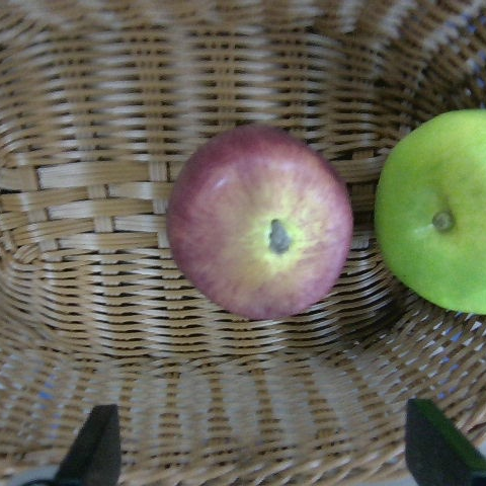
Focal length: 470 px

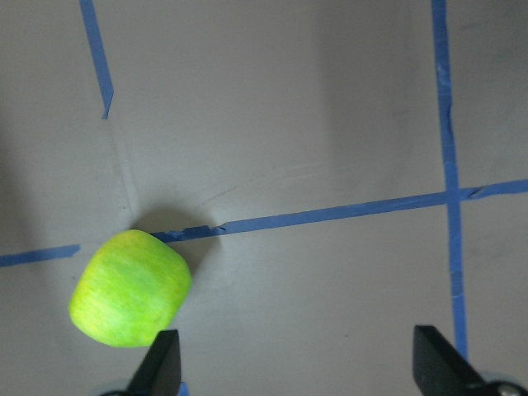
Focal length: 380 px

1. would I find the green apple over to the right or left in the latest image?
left
